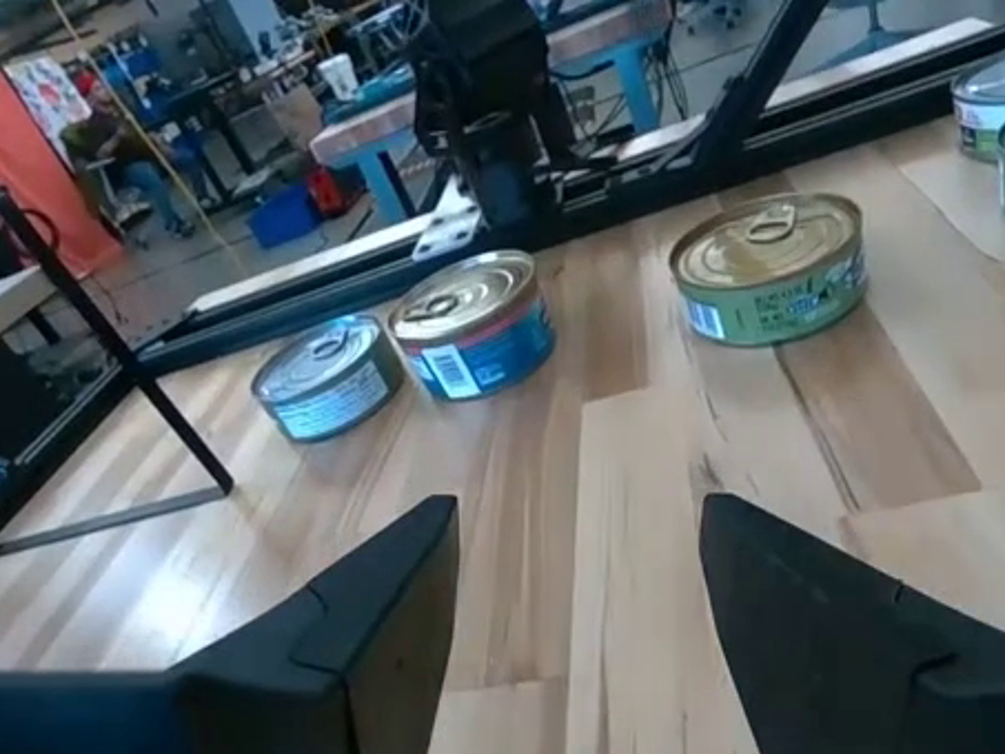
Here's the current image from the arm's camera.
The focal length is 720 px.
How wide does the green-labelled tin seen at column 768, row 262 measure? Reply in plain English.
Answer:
I'd say 7.7 cm.
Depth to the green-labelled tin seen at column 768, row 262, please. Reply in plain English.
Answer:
That's 31.0 cm.
